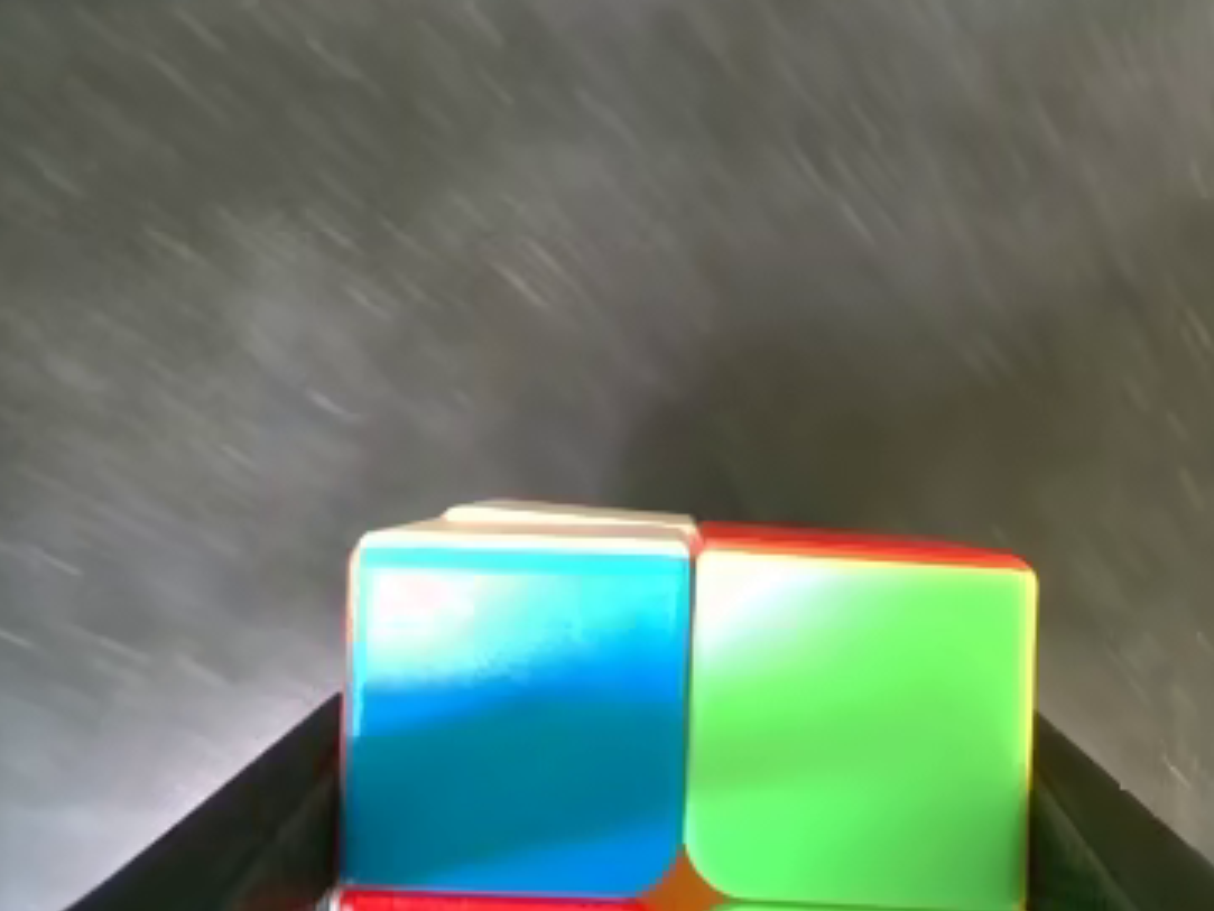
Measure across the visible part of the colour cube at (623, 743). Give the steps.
Physical size ~ 5.4 cm
Opposite edges: (346, 737), (1025, 754)
Size in pixels = sqrt((1025 - 346)**2 + (754 - 737)**2) = 679 px
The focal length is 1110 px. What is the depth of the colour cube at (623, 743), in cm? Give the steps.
Distance = focal length * physical size / size in pixels = 1110 * 5.4 / 679 = 8.8 cm
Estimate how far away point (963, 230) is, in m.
0.179
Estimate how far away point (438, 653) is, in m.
0.088
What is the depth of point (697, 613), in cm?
8.8
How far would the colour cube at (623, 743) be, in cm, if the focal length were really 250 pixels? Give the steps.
Distance = focal length * physical size / size in pixels = 250 * 5.4 / 679 = 2.0 cm
